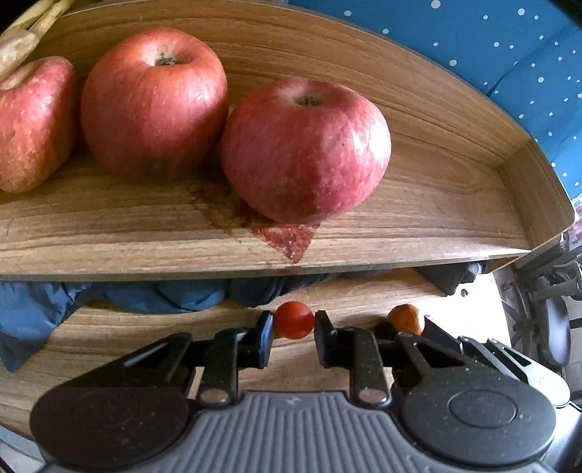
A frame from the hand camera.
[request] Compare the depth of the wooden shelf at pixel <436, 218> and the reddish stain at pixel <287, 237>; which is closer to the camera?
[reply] the reddish stain
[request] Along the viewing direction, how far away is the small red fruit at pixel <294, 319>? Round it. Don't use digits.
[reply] five inches
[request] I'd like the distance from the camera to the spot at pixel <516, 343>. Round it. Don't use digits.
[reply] forty-three inches
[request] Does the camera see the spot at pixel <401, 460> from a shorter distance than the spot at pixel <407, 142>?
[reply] yes
